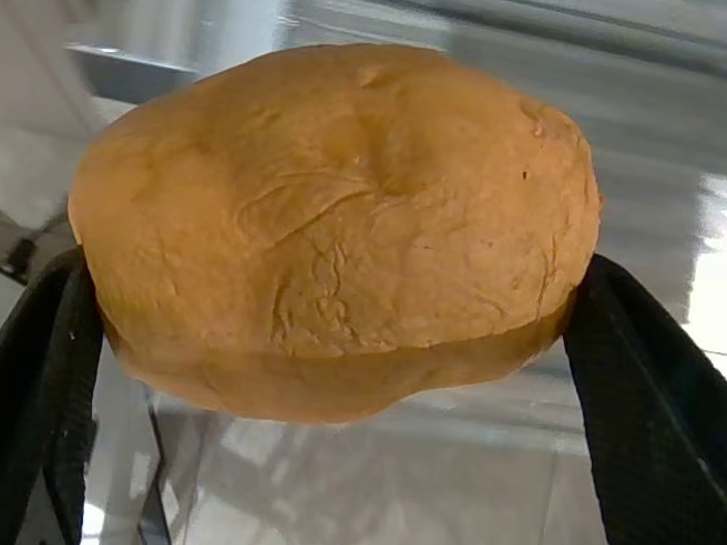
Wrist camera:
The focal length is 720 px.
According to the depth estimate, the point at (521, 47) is 0.42 m from the camera.
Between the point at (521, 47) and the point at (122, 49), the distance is 0.22 m.
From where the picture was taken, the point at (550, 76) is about 0.43 m away.
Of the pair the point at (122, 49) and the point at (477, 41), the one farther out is the point at (477, 41).
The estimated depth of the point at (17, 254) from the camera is 1.07 m.
